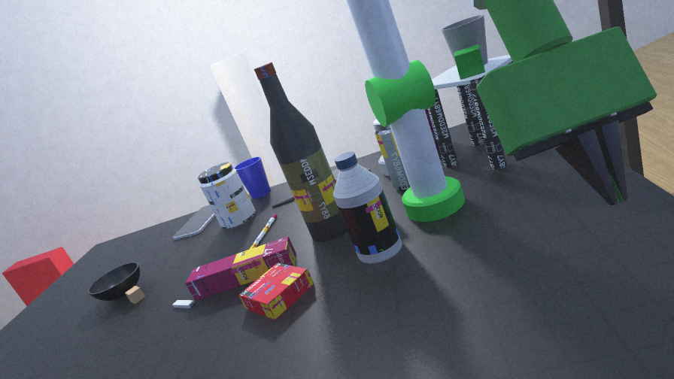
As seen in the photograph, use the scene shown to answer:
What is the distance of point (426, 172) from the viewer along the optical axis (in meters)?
0.67

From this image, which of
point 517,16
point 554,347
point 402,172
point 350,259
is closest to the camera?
point 517,16

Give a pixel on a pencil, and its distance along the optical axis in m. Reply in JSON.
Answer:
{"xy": [264, 231], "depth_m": 0.875}

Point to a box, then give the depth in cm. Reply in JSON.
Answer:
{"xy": [277, 290], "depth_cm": 61.4}

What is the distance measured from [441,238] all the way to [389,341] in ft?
0.66

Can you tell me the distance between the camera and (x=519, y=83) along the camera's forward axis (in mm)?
301

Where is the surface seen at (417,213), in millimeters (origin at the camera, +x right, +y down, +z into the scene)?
(124, 38, 690)

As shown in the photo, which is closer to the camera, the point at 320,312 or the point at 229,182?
the point at 320,312

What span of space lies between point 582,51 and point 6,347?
3.388ft

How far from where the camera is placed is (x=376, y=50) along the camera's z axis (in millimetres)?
615

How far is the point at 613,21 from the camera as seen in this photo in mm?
1656

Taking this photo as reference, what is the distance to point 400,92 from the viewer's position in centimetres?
62.0

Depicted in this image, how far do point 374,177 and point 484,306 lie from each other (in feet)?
0.74

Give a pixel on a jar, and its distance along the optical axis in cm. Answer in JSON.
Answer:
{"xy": [226, 195], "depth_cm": 94.1}

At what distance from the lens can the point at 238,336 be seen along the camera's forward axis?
1.961 feet

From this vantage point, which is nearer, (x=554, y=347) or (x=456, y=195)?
(x=554, y=347)

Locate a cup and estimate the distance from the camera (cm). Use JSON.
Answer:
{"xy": [466, 35], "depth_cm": 74.9}

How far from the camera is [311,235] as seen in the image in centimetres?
77.9

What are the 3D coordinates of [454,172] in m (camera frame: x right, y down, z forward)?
(0.217, -0.031, 0.822)

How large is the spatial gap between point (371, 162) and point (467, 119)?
24.8cm

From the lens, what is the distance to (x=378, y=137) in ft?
2.60
